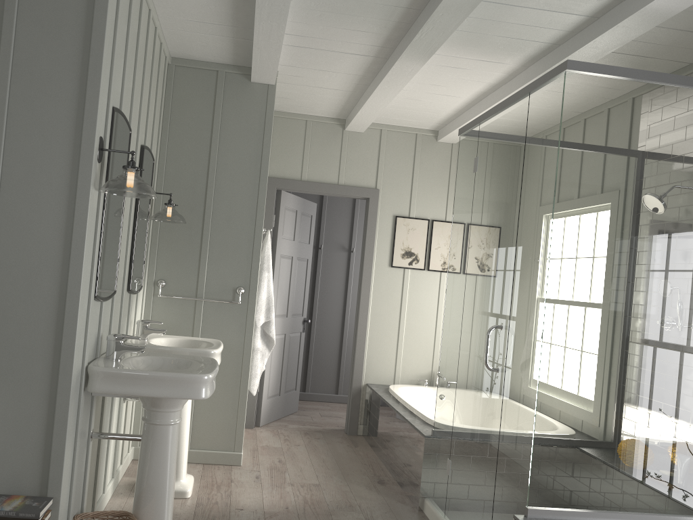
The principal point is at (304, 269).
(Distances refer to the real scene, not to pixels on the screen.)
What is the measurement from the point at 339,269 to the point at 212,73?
3.00 meters

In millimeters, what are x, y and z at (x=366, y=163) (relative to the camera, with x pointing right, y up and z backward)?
(552, 944, -5334)

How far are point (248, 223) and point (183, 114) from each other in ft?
2.86

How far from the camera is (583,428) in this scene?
2.50m

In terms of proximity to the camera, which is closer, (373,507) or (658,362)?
(658,362)

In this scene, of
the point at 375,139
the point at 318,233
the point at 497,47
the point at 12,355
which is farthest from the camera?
the point at 318,233

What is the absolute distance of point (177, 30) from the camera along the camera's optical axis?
3641 mm

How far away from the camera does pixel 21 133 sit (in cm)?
235

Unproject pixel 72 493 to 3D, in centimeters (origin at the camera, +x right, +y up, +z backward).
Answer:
(-98, -95, -252)

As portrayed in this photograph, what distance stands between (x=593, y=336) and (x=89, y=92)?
7.50ft

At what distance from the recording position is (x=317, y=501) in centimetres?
366

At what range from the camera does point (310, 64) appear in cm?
402

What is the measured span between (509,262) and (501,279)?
11 cm

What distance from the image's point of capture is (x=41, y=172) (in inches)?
92.8

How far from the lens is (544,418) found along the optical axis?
2.48 meters

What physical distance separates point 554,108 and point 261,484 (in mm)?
2795

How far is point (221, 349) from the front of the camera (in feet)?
11.6

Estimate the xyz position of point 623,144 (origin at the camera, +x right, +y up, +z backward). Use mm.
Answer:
(1346, 526, -2523)

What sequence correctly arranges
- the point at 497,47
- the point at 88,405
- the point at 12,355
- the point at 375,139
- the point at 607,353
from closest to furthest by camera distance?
the point at 12,355 → the point at 607,353 → the point at 88,405 → the point at 497,47 → the point at 375,139

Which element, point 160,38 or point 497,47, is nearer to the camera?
point 497,47

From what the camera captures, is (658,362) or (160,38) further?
(160,38)

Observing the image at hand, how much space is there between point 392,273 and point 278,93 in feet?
6.06

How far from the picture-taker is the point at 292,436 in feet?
16.7
